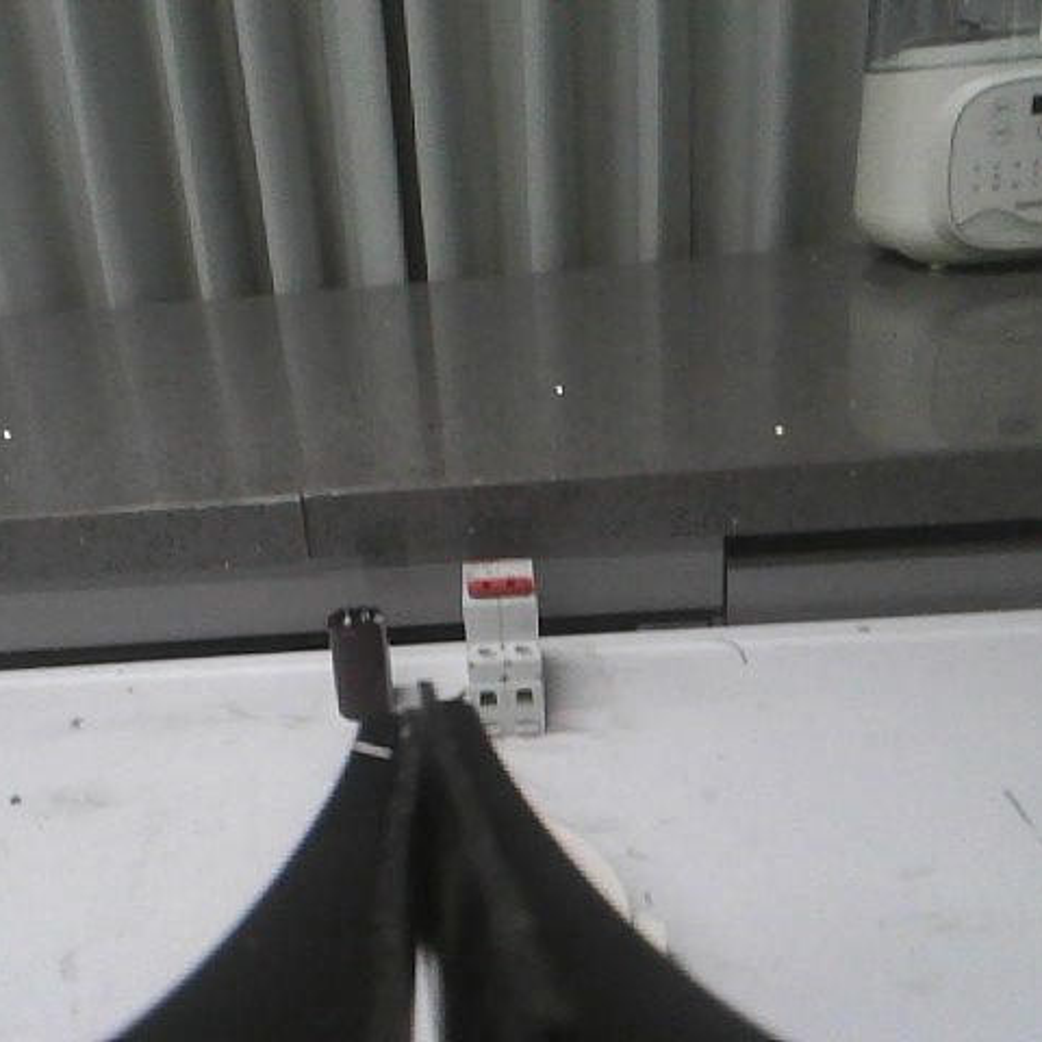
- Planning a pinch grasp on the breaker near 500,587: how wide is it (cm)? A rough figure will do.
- 3 centimeters.
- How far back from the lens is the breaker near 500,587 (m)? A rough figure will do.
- 0.51 meters.
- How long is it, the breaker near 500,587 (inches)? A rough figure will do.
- 3 inches.
